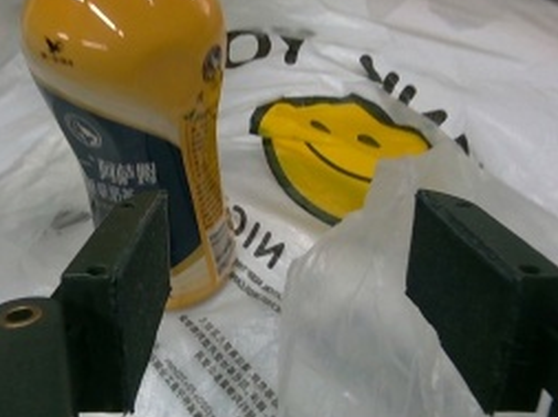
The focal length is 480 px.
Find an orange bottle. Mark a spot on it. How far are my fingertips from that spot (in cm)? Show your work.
Where the fingertips would meet: at (288, 222), depth ≈ 11.2 cm
Orange bottle: at (122, 12), depth ≈ 11.7 cm
Ahead = object depth − fingertip depth = 11.7 − 11.2 = 0.5 cm
Right of the fingertips ≈ -4.0 cm
Down from the fingertips ≈ -5.1 cm
Straight-line distance = √(ahead² + right² + down²) = √(0.5² + (-4.0)² + (-5.1)²) = 6.5 cm
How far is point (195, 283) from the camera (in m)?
0.198
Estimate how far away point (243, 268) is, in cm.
22.5
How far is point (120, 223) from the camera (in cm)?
8.6
